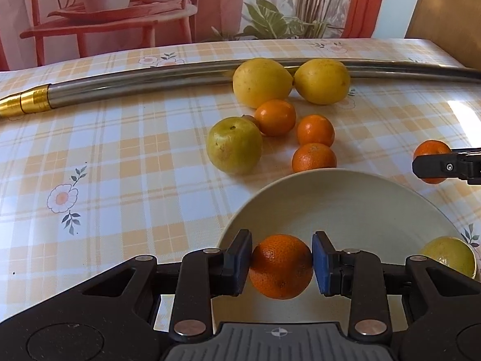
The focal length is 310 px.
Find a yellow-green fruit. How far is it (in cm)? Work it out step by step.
Pixel: (261, 80)
Edges: (233, 90), (288, 72)
Span in the image = √((288 − 233)² + (90 − 72)²) = 58 px
Physical span ≈ 5.8 cm
Distance from the camera = focal length × physical span / span in the image = 310 × 5.8 / 58 = 31.0 cm
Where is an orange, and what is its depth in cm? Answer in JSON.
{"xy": [282, 262], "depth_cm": 13.2}
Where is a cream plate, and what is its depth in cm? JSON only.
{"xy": [364, 212], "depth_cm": 24.1}
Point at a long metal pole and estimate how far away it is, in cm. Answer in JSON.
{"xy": [40, 98], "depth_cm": 26.3}
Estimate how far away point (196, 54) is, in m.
0.40
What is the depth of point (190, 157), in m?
0.27
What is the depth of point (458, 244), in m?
0.18
